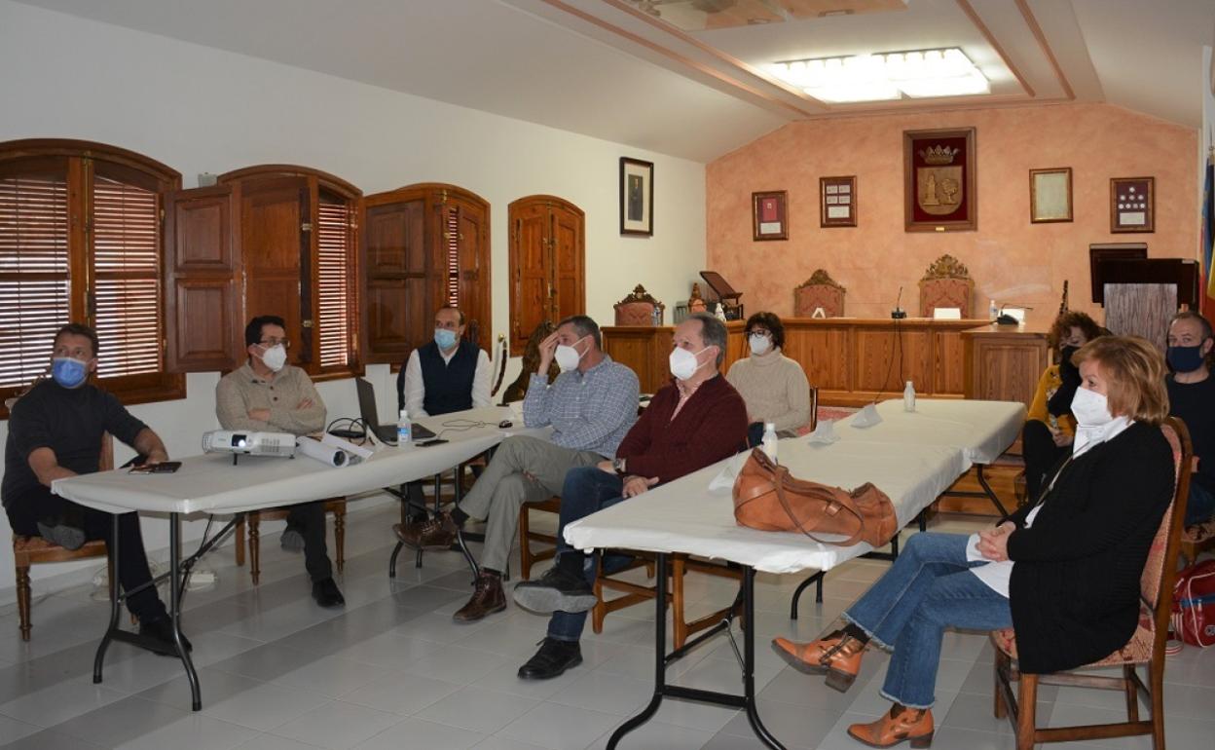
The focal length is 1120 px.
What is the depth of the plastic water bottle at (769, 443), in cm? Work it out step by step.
Edge pixels: (772, 422), (770, 461)
Real size ~ 14.2 cm
Apparent size = sqrt((772 - 770)**2 + (461 - 422)**2) = 39 px
Distance = focal length * real size / apparent size = 1120 * 14.2 / 39 = 407.8 cm
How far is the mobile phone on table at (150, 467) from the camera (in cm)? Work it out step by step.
Edge pixels: (125, 467), (180, 467)
Real size ~ 21.1 cm
Apparent size = 180 - 125 = 55 px
Distance = focal length * real size / apparent size = 1120 * 21.1 / 55 = 429.7 cm
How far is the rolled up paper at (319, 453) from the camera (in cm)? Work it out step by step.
Edge pixels: (296, 441), (348, 461)
Real size ~ 21.7 cm
Apparent size = sqrt((348 - 296)**2 + (461 - 441)**2) = 56 px
Distance = focal length * real size / apparent size = 1120 * 21.7 / 56 = 434.0 cm
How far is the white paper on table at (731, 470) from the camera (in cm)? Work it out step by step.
Edge pixels: (709, 490), (748, 451)
Real size ~ 18.7 cm
Apparent size = sqrt((748 - 709)**2 + (490 - 451)**2) = 55 px
Distance = focal length * real size / apparent size = 1120 * 18.7 / 55 = 380.8 cm
